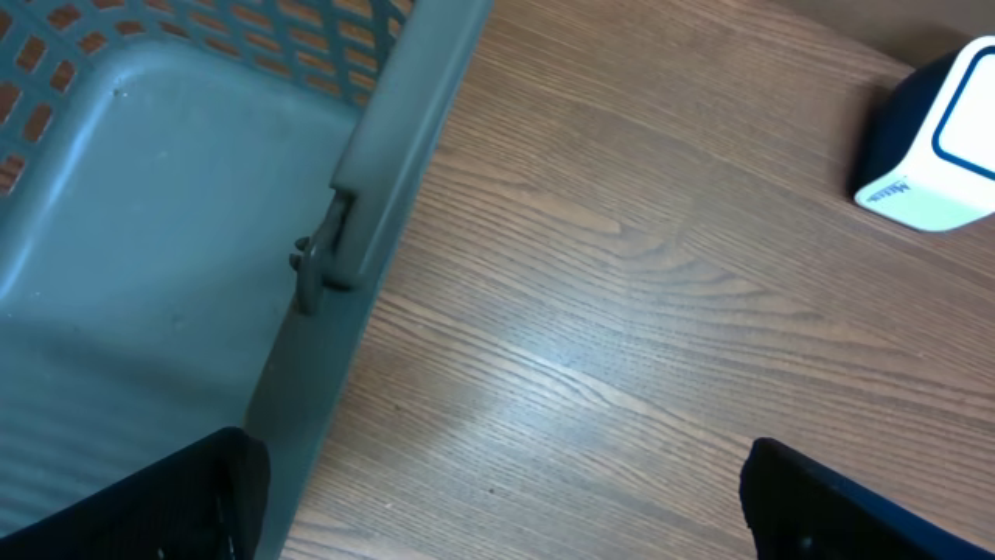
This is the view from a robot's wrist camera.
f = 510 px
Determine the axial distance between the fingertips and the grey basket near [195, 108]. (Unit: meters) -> roughly 0.326 m
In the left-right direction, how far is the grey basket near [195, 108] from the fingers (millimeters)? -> left 230 mm
